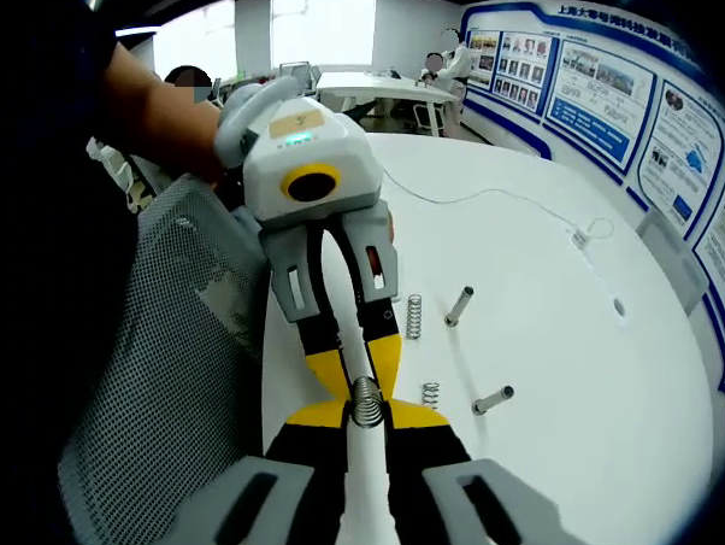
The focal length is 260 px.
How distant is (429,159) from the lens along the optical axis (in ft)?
1.910

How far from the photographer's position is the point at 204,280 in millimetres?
229

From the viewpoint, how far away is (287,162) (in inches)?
3.84

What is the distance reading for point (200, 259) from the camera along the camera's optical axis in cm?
22.8

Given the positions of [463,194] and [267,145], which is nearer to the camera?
[267,145]

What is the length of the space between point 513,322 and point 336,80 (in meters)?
2.690

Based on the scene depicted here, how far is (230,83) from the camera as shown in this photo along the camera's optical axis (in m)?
2.710

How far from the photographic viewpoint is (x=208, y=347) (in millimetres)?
210

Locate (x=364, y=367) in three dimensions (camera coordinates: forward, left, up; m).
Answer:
(0.242, -0.002, -0.094)

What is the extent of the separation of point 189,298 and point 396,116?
2701 millimetres

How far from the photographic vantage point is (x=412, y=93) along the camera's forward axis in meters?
1.676

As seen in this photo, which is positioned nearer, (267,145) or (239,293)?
(267,145)

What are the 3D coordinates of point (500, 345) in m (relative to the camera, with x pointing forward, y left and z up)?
(0.257, -0.161, -0.084)

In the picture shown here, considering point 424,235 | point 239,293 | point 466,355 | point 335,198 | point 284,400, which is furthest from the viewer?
point 424,235

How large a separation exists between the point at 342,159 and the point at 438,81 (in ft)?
9.171

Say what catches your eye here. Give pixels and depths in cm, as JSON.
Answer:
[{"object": "held spring", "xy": [364, 405], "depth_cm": 11.5}]

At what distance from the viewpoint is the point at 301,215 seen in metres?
0.146

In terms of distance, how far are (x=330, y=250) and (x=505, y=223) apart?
325 millimetres
